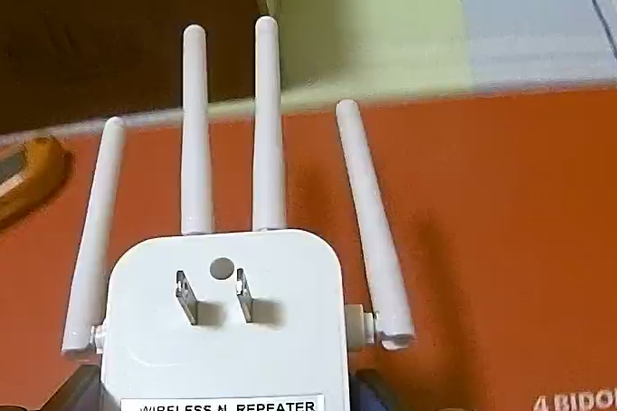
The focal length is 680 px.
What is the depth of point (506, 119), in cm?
28.5
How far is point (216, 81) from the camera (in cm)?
31.7
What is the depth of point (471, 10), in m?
0.327
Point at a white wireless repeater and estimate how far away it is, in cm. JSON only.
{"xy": [222, 335], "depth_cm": 13.5}
